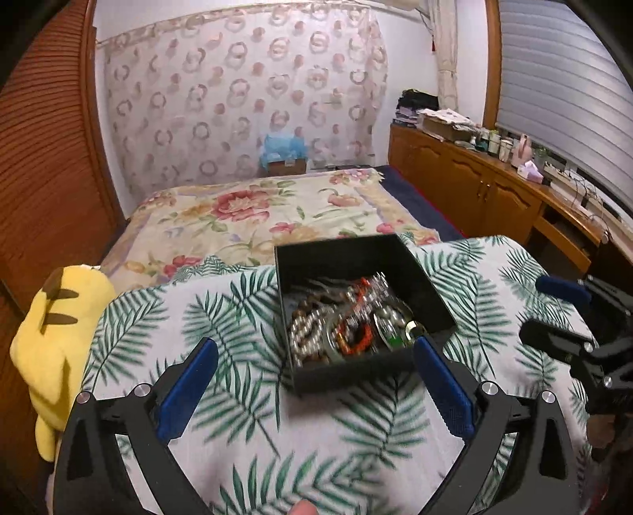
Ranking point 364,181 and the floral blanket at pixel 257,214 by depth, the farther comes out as point 364,181.
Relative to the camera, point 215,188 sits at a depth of 1.16 m.
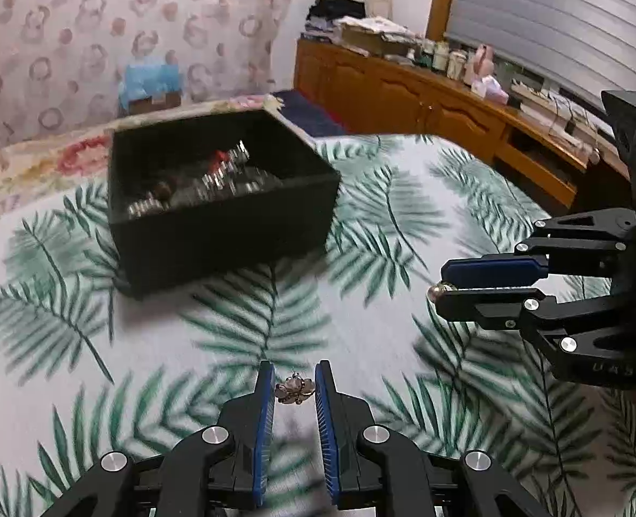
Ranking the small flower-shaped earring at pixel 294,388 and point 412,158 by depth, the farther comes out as point 412,158.
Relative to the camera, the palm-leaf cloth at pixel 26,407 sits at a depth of 0.10 m.
